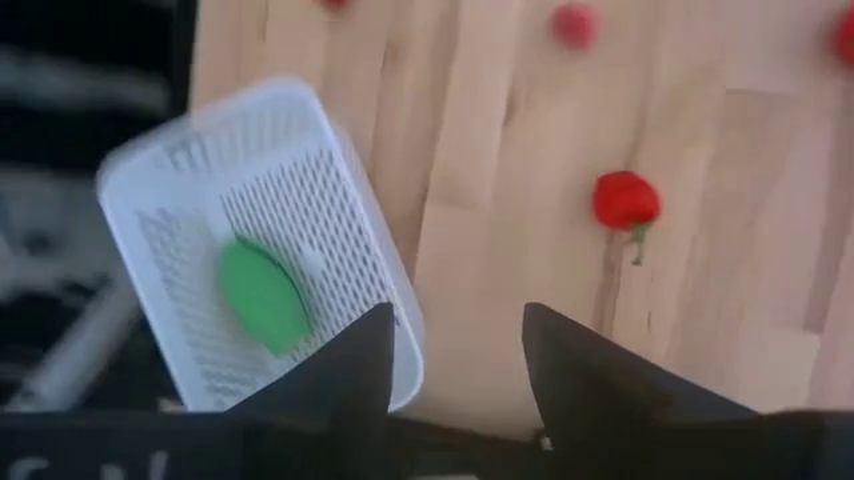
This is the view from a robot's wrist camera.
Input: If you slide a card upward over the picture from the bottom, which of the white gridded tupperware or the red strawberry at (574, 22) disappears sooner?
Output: the white gridded tupperware
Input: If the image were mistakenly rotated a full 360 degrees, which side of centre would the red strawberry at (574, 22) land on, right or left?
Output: right
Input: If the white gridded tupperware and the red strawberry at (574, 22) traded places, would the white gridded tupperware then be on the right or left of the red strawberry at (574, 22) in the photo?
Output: right
